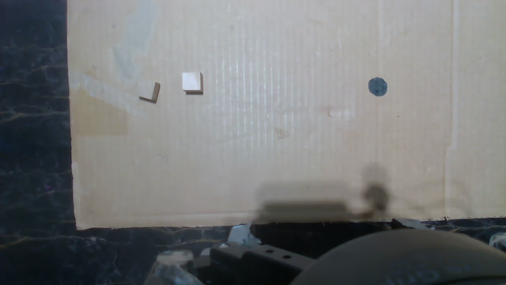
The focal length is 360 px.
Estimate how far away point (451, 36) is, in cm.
41.5
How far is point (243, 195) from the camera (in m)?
0.416
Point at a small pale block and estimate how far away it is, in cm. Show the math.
Location: (192, 77)
Opposite edges: (192, 72), (192, 93)
Apparent size = 93 − 72 = 21 px
Real size ≈ 2.3 cm
Distance = focal length × real size ÷ apparent size = 360 × 2.3 ÷ 21 = 39.4 cm
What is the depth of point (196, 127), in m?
0.411
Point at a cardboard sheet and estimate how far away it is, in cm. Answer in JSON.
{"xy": [283, 147], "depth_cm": 41.4}
